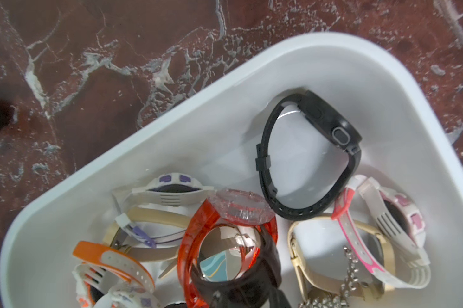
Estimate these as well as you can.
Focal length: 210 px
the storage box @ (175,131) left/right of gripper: left
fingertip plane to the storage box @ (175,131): 5.3 cm
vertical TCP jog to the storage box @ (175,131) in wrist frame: 5.7 cm up
